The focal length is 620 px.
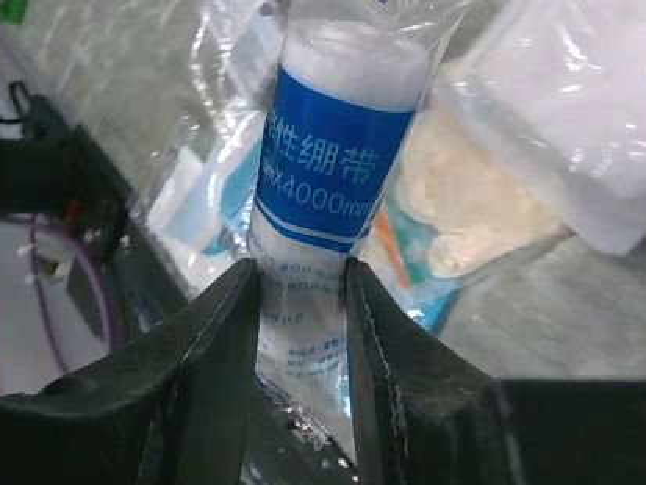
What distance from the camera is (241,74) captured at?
344 mm

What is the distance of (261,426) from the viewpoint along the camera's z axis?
365mm

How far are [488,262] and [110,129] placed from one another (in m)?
0.348

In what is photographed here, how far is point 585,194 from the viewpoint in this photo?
21.7 centimetres

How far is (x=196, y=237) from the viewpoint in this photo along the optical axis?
1.195 feet

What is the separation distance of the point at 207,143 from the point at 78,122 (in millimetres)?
197

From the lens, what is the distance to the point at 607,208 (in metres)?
0.215

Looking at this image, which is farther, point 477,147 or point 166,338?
point 477,147

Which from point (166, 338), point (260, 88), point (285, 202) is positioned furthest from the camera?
point (260, 88)

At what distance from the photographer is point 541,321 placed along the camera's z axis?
0.810ft

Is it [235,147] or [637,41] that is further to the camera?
[235,147]

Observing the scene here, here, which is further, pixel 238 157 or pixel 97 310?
pixel 97 310

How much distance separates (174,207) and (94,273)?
0.387ft

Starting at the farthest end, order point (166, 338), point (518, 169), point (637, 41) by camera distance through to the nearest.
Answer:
1. point (518, 169)
2. point (637, 41)
3. point (166, 338)

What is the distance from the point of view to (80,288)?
519 mm

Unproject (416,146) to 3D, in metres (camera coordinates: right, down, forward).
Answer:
(0.043, -0.044, 0.277)

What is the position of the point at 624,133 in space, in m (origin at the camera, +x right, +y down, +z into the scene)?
(0.100, -0.036, 0.199)

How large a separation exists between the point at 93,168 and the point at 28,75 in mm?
183

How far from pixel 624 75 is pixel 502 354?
0.120 m

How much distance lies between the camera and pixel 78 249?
1.635 ft

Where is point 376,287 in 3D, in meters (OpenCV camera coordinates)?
(0.010, 0.009, 0.122)

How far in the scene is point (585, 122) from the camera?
21.0cm

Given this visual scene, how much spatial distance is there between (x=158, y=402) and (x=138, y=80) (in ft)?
1.406
